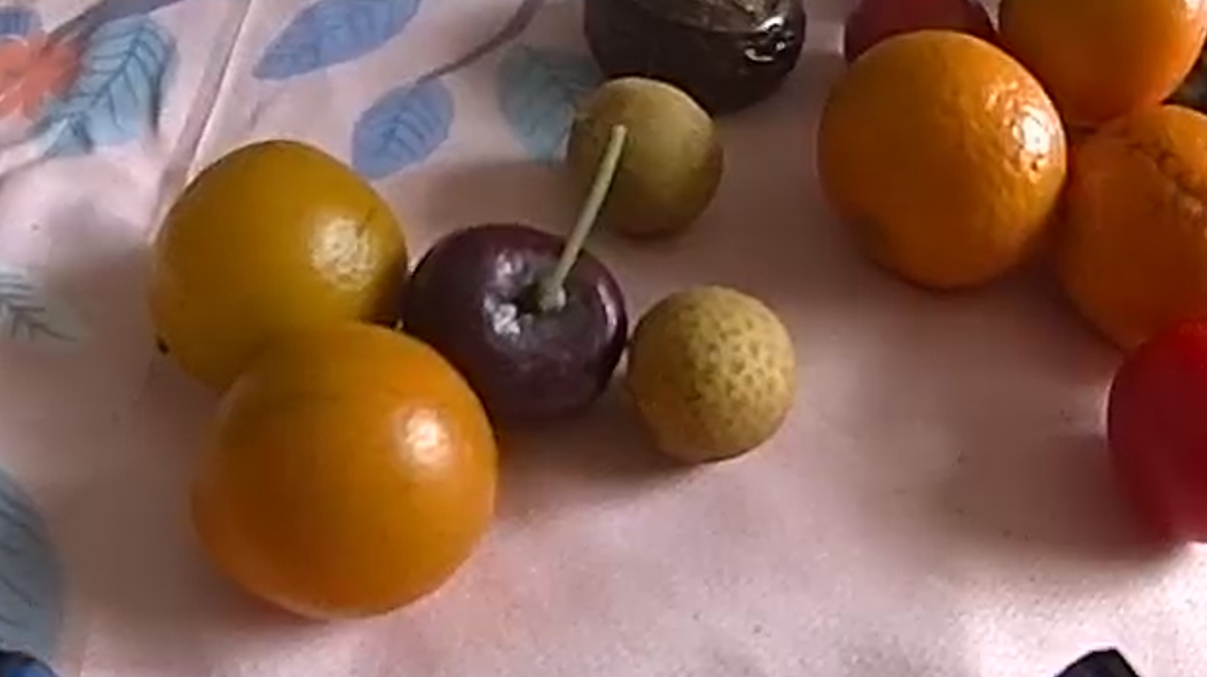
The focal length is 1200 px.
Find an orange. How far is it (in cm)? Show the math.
Position in the image: (942, 150)
Endpoints: (832, 88), (1047, 224)
Apparent size = sqrt((1047 - 832)^2 + (224 - 88)^2) = 254 px
Real size ≈ 3.9 cm
Depth = focal length * real size / apparent size = 1200 * 3.9 / 254 = 18.4 cm
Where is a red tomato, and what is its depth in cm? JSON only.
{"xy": [1202, 404], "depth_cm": 14.7}
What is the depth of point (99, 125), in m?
0.209
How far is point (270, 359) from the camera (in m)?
0.140
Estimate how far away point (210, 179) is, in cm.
16.0
